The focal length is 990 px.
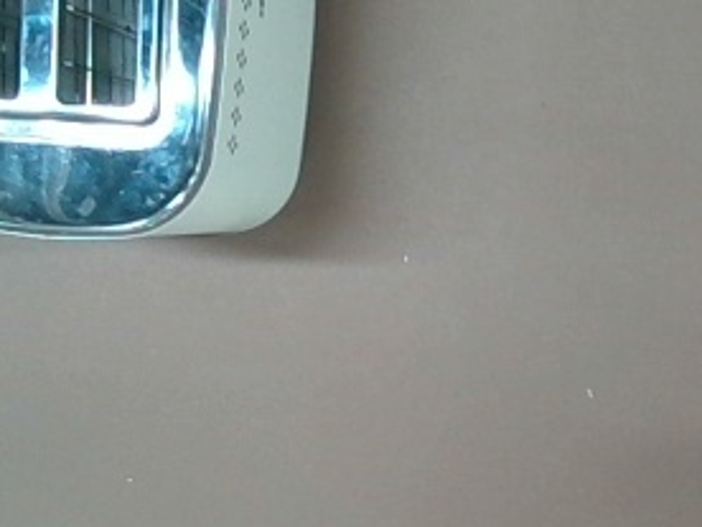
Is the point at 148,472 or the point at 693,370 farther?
the point at 148,472

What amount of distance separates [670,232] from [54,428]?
0.40 metres

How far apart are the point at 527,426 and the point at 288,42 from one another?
0.864 ft

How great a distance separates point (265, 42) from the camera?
512mm

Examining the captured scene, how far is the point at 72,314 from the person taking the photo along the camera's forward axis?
2.141 feet

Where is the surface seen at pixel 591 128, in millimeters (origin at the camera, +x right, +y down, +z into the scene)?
(144, -81, 582)

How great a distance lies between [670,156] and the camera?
0.57m

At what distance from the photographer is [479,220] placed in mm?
597

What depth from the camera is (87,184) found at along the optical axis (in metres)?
0.46

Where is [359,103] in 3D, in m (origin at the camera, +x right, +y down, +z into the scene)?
(0.007, -0.096, 0.610)

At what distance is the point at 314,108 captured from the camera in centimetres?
61.6

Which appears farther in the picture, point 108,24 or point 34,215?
point 108,24

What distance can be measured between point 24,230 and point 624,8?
0.35 meters

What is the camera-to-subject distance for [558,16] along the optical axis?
0.58m

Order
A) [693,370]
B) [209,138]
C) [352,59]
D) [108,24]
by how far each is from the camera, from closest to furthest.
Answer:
[209,138] < [108,24] < [693,370] < [352,59]

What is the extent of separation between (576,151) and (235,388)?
256 millimetres

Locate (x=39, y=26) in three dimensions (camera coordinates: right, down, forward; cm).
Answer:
(-13.5, -10.4, 47.4)

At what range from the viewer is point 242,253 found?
0.63m

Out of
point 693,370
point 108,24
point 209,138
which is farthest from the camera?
point 693,370

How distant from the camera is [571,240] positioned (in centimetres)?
58.6

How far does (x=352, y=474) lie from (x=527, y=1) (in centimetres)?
30.8

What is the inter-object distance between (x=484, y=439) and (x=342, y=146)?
199 mm

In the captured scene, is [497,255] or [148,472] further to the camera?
[148,472]
